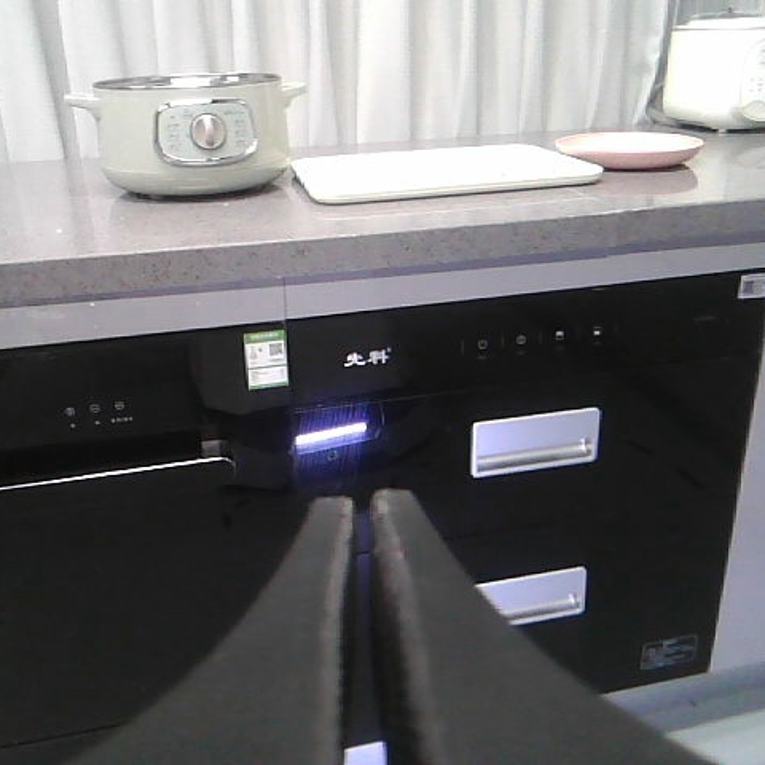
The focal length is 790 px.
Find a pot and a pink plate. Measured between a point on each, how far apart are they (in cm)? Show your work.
Pot: pixel (177, 134), depth ≈ 91.9 cm
Pink plate: pixel (609, 150), depth ≈ 106.9 cm
Gap in the image plane ≈ 55.0 cm
Depth gap = 106.9 - 91.9 = 15.0 cm
Distance = √(gap in the image plane² + depth gap²) = √(55.0² + 15.0²) = 57.0 cm
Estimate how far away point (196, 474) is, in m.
0.857
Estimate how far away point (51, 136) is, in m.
1.309
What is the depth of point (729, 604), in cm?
114.0
